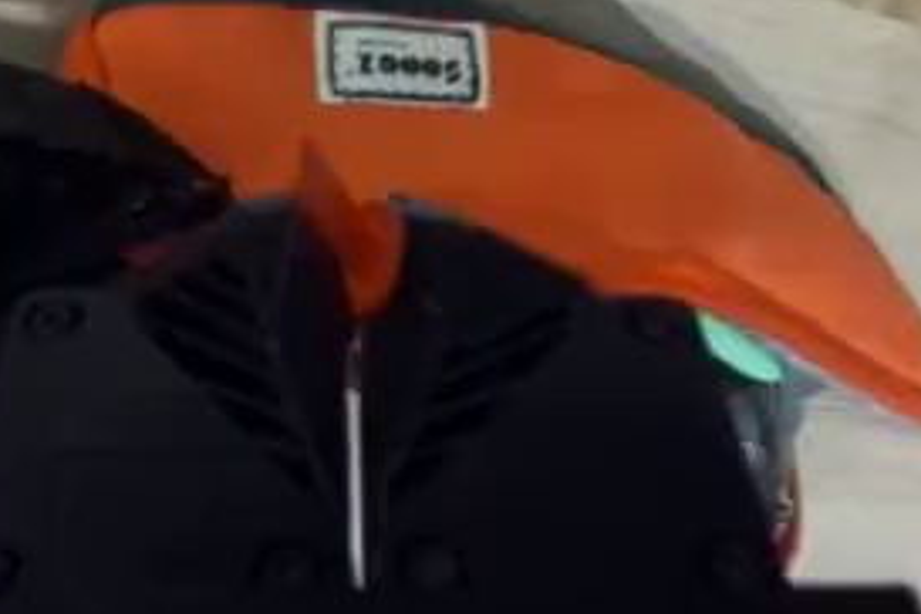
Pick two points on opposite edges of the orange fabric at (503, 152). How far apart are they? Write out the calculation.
Real size ≈ 19.7 cm
Edge pixels: (99, 18), (899, 284)
Size in pixels = √((899 − 99)² + (284 − 18)²) = 843 px
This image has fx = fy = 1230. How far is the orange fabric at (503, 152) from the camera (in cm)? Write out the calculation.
Depth = focal length × real size ÷ size in pixels = 1230 × 19.7 ÷ 843 = 28.7 cm
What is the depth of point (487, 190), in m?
0.25
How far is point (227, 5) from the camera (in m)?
0.25
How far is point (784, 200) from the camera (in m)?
0.29
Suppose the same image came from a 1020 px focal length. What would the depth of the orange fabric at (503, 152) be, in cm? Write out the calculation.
Depth = focal length × real size ÷ size in pixels = 1020 × 19.7 ÷ 843 = 23.8 cm
